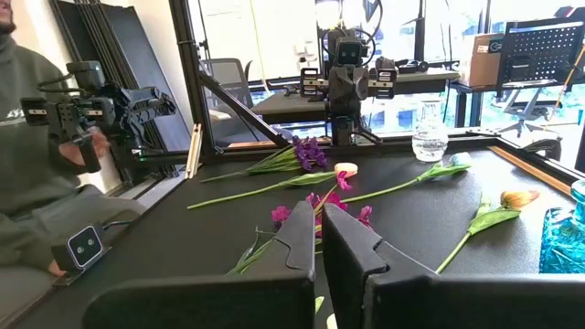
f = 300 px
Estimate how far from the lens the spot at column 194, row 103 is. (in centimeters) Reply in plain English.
From the lens, the spot at column 194, row 103 is about 73.0 centimeters away.
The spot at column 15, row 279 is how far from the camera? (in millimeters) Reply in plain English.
Along the camera's viewing axis, the spot at column 15, row 279 is 388 millimeters out.
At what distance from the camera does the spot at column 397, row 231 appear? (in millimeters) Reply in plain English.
Relative to the camera, the spot at column 397, row 231 sits at a depth of 416 millimeters.
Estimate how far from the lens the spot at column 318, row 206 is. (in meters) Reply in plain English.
The spot at column 318, row 206 appears at a camera distance of 0.098 meters.
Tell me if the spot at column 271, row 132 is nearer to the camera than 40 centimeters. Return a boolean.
false
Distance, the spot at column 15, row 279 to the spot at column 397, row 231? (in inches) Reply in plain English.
Between the spot at column 15, row 279 and the spot at column 397, row 231, the distance is 20.3 inches.
